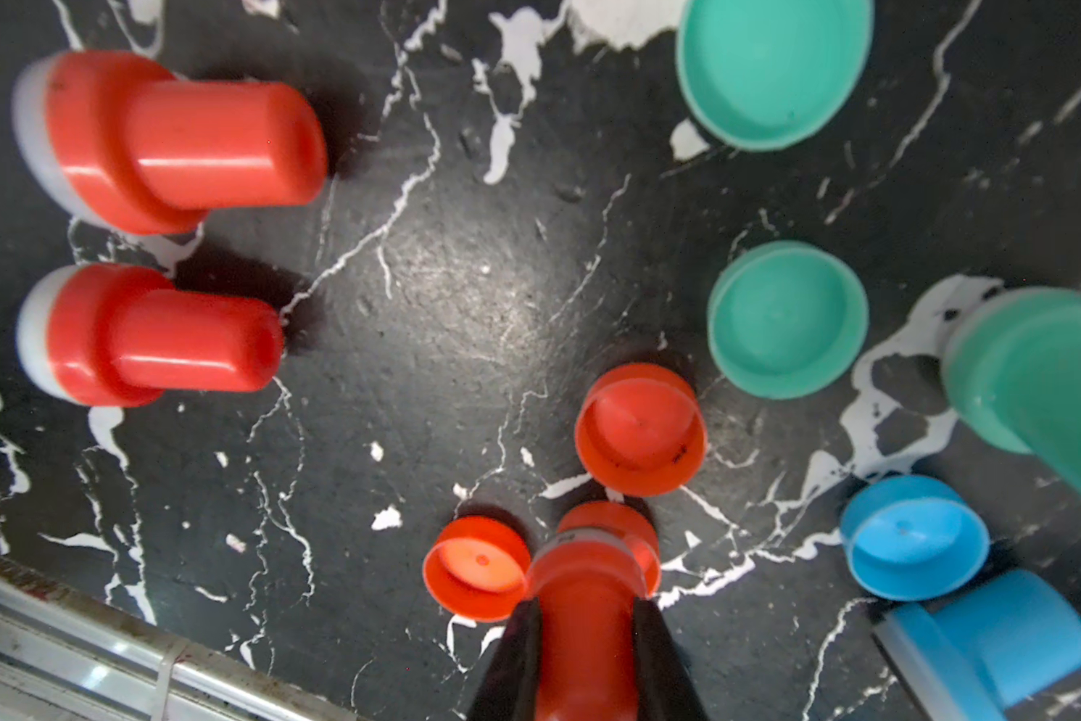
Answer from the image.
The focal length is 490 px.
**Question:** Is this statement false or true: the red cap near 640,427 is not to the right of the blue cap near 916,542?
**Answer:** true

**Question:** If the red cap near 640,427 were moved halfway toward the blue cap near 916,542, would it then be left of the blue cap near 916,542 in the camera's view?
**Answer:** yes

